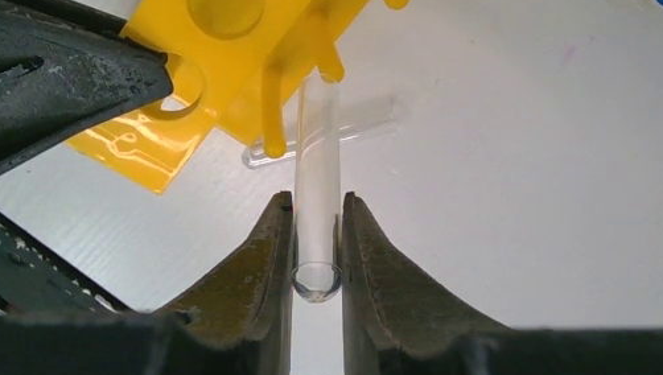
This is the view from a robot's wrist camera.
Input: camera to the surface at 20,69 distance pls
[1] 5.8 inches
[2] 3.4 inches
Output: 1
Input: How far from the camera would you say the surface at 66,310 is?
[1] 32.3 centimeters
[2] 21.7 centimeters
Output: 1
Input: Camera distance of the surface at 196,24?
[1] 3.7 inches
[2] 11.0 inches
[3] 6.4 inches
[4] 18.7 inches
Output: 3
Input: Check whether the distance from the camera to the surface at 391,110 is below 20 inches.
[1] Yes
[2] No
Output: 1
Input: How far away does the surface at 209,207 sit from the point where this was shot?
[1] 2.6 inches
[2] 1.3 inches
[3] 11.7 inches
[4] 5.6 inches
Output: 3
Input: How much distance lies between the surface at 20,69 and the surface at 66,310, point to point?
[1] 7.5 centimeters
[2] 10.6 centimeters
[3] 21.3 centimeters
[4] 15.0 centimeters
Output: 3
